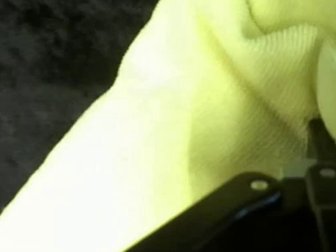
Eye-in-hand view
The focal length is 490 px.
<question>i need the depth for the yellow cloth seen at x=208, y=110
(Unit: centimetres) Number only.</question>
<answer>18</answer>
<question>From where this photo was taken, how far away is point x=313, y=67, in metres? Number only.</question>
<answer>0.16</answer>
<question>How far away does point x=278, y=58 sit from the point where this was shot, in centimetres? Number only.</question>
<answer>16</answer>
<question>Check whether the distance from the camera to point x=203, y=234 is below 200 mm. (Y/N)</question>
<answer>Y.</answer>
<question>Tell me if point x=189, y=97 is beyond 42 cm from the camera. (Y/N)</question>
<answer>N.</answer>
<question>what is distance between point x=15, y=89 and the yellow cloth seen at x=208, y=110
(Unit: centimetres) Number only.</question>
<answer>9</answer>
